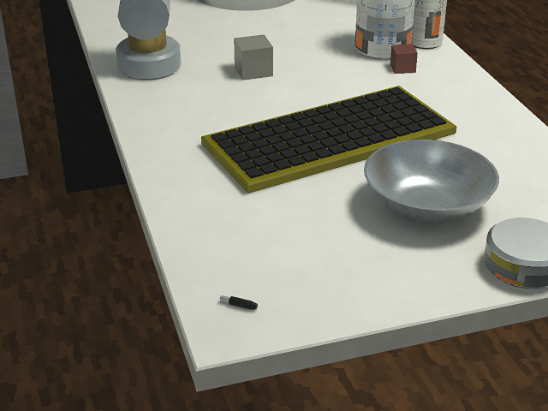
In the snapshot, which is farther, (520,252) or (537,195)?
(537,195)

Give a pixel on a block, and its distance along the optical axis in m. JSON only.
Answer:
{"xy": [253, 56], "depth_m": 1.354}

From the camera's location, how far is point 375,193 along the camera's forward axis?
1.05 metres

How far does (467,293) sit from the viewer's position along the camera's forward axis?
0.97 m

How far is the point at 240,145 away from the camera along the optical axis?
1183mm

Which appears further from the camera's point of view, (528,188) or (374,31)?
(374,31)

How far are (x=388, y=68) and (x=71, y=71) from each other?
1462 millimetres

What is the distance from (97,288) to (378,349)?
5.420 ft

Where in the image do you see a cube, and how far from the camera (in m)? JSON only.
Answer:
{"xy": [403, 58], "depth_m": 1.374}

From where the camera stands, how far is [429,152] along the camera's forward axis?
1139 mm

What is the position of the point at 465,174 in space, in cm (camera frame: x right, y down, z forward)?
(22.3, -3.6, 112.0)

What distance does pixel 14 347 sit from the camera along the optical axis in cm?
230.0

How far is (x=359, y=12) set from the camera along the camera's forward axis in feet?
4.61

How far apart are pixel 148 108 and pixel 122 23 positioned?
0.420ft

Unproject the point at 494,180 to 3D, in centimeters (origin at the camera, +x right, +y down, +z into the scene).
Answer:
(24.6, -2.8, 107.2)

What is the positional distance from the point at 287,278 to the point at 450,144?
283 millimetres

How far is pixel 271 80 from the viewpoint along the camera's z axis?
1369 millimetres

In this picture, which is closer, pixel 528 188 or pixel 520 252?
pixel 520 252

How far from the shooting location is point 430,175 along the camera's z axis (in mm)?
1136
